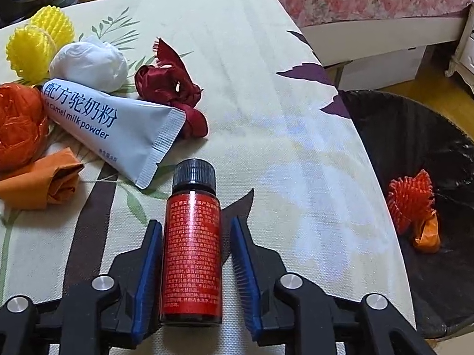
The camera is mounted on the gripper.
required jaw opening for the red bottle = 0.022 meters
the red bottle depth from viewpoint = 0.101 meters
